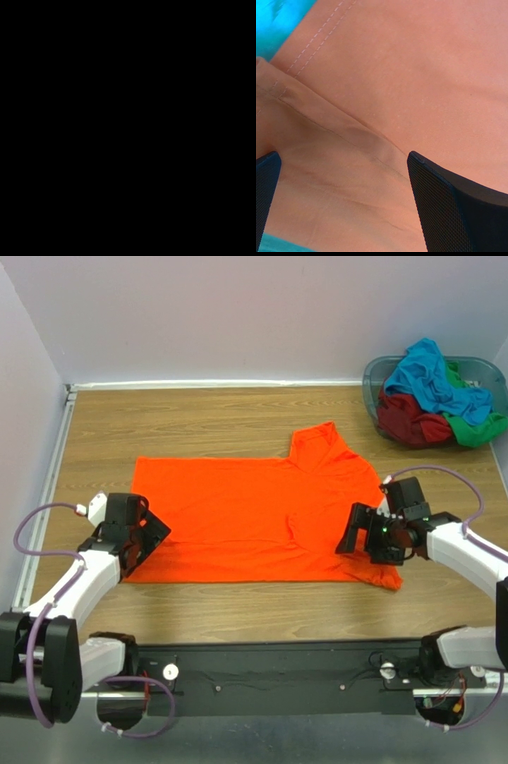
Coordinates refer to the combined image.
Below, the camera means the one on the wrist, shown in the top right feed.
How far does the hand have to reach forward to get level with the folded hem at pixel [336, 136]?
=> Still 1.7 cm.
